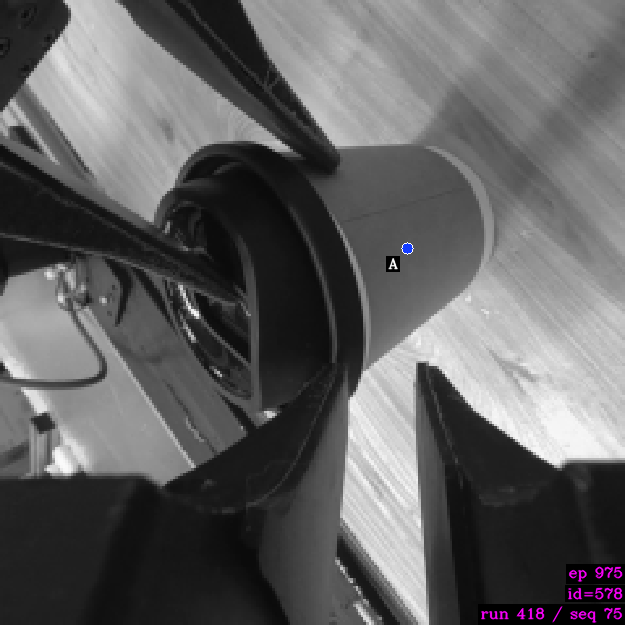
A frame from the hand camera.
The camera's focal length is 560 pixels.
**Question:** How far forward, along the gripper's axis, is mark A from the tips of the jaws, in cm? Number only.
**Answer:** 3.9

